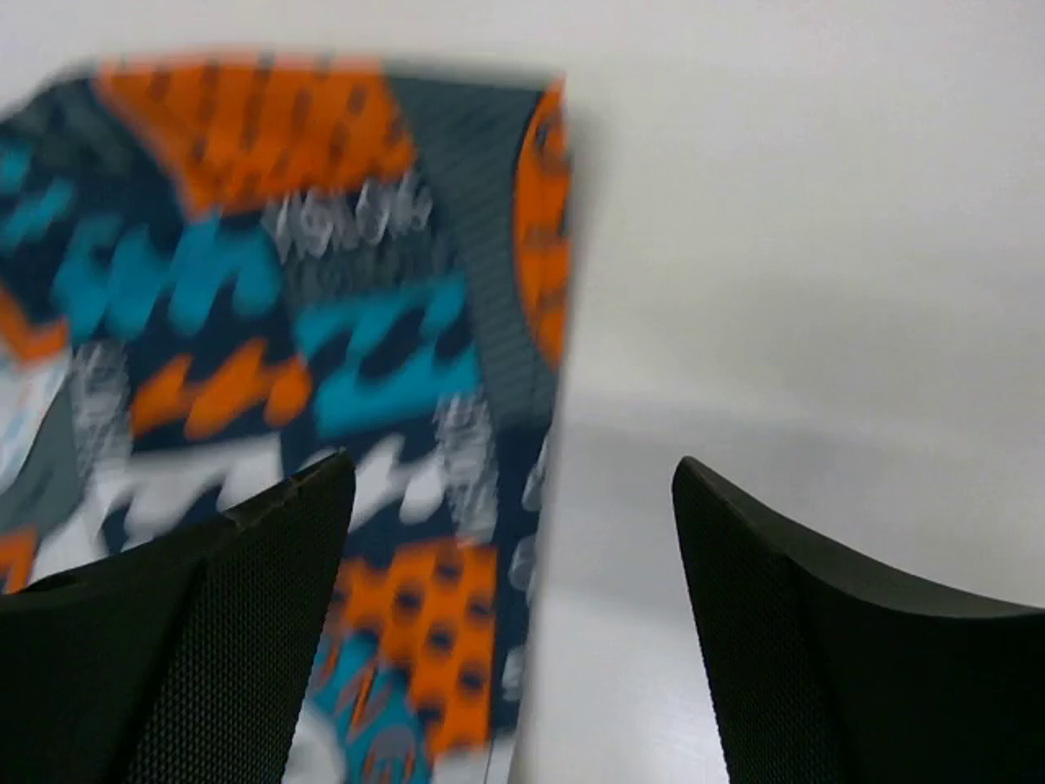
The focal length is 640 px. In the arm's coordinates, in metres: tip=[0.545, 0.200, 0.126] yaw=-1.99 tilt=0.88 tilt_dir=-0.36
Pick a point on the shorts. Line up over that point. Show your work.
Shorts: at (294, 311)
Spot straight below the gripper: (541, 438)
Gap right in the picture ≈ -0.097 m
Gap up in the picture ≈ 0.050 m
Picture right, in the arm's axes = (cos(yaw), sin(yaw)) = (cos(-1.99), sin(-1.99)) = (-0.407, -0.913)
Picture up, in the arm's axes = (-sin(yaw), cos(yaw)) = (0.913, -0.407)
Move = gap right * picture right + gap up * picture up = -0.097 * (-0.407, -0.913) + 0.050 * (0.913, -0.407) = (0.085, 0.068) m
New position = tip + move = (0.545, 0.200) + (0.085, 0.068) = (0.630, 0.268) m
Distance to move = sqrt(0.085^2 + 0.068^2) = 0.109 m
Lined up before moving (within 0.02 m)? 0.109 >= 0.02, so no
